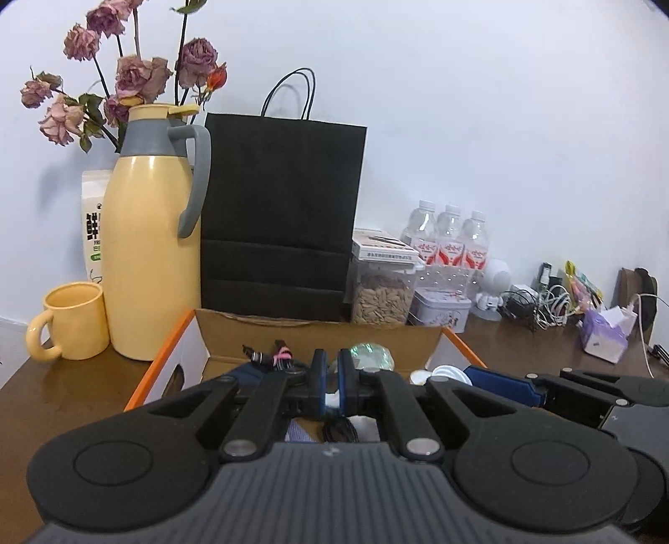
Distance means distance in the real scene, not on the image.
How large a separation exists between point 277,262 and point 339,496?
45.4cm

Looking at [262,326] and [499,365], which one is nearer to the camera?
[262,326]

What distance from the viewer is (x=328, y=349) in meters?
0.385

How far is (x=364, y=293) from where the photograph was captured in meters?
0.510

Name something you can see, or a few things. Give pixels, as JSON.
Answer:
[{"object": "cap", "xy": [445, 373]}]

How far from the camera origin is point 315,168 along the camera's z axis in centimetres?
45.1

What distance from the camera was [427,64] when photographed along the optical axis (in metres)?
0.514

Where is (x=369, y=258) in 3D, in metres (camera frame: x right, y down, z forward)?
(0.054, -0.030, 0.455)

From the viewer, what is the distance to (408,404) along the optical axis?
78 millimetres

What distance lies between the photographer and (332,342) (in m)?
0.382

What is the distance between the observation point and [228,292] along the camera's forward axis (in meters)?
0.488

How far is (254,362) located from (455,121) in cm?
59.7

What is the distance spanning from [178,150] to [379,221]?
0.406 metres

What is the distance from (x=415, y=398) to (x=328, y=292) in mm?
420

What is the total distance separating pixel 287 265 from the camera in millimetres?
489

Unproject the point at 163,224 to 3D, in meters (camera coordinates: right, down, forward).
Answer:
(-0.188, -0.061, 0.308)

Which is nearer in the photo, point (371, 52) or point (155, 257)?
point (155, 257)

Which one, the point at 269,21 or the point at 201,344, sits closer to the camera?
the point at 201,344
